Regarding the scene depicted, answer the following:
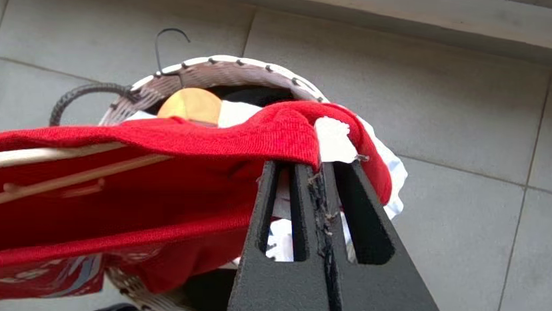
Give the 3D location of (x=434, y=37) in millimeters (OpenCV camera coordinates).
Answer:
(311, -231, 840)

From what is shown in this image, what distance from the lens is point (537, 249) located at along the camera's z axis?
2.643 ft

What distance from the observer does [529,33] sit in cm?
71.9

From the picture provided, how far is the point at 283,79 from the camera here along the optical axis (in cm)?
55.8

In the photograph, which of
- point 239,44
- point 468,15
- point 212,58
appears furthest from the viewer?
point 239,44

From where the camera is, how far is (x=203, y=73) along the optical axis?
1.924 feet

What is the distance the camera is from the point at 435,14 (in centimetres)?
74.2

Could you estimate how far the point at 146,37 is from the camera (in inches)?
37.66

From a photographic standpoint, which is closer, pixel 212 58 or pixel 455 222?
pixel 212 58

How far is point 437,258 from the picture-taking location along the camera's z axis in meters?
0.829

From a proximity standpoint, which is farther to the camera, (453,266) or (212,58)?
(453,266)

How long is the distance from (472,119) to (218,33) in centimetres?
55.3

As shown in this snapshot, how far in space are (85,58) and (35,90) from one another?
140 mm

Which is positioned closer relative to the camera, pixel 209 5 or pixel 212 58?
pixel 212 58

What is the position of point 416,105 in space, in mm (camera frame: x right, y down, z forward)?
(281, -100, 862)

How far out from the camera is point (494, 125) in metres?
0.838

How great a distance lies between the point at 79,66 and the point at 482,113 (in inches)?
34.40

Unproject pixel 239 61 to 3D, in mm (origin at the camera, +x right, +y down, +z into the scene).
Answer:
(-48, -121, 555)

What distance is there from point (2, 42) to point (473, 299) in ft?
3.864

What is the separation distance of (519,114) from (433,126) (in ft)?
0.539

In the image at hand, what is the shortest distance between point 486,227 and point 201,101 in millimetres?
604

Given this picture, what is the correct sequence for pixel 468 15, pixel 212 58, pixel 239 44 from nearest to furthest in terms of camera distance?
pixel 212 58
pixel 468 15
pixel 239 44

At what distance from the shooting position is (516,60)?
83.8 cm
